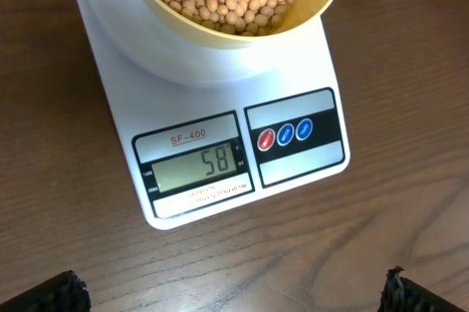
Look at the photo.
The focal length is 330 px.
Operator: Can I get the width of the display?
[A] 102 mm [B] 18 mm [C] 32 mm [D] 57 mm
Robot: B
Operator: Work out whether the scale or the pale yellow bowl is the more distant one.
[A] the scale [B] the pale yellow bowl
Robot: A
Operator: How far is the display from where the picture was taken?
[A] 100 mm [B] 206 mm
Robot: B
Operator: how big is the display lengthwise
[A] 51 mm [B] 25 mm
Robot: A
